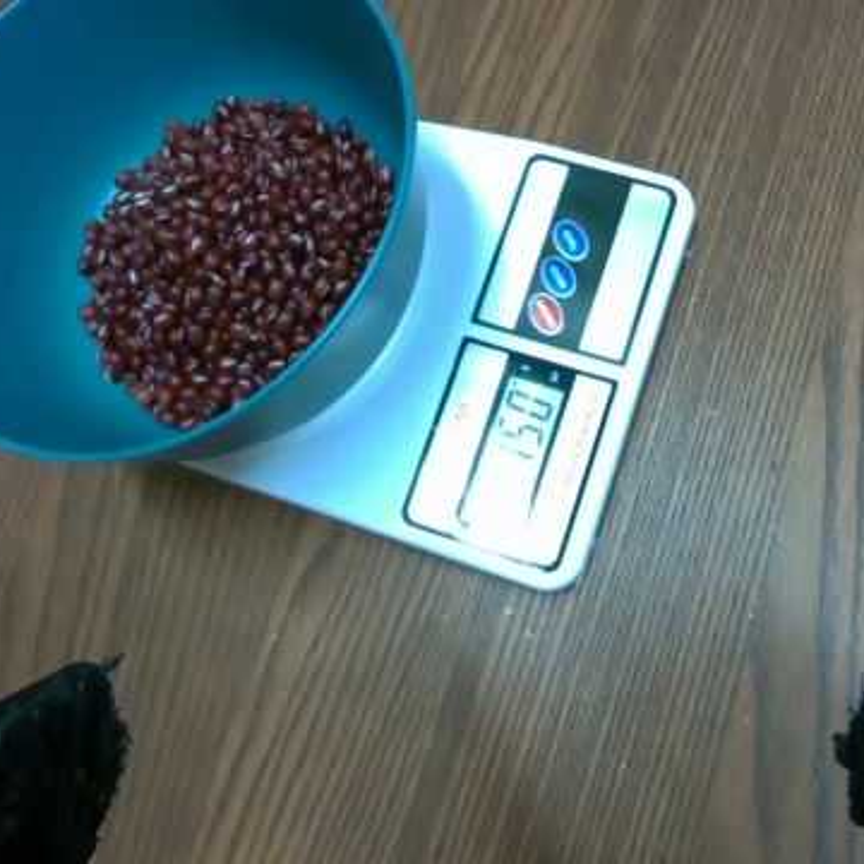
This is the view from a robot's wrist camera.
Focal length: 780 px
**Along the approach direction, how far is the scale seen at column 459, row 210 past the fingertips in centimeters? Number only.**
22.0

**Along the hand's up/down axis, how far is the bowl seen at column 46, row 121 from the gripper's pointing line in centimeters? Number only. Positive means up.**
+5.2

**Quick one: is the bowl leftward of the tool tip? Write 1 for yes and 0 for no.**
1

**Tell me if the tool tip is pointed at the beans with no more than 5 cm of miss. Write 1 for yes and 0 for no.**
0

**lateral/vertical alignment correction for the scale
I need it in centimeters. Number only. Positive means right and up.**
(-1.5, +2.1)

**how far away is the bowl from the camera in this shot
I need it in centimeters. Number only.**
26.5

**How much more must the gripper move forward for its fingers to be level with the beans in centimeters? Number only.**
18.6

